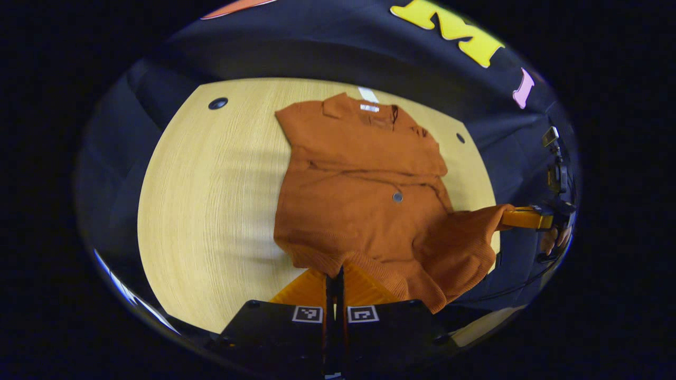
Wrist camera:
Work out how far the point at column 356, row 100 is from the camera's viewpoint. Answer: Approx. 38.4 cm
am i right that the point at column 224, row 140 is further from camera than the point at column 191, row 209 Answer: Yes
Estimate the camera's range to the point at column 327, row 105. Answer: Approx. 35.2 cm
